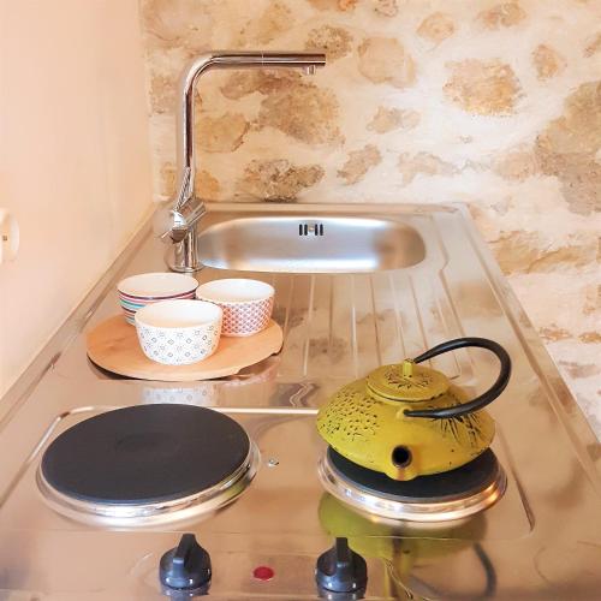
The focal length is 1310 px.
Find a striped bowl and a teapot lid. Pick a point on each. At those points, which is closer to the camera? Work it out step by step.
Striped bowl: at (153, 291), depth: about 163.2 cm
Teapot lid: at (406, 382), depth: about 121.6 cm
Compare the depths: 121.6 < 163.2
Closer: teapot lid
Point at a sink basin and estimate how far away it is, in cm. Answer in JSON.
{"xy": [309, 244], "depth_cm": 204.4}
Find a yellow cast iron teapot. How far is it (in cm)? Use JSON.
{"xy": [411, 417], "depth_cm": 118.3}
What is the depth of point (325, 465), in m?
1.242
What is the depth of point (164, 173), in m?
2.127
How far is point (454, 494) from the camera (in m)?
1.177
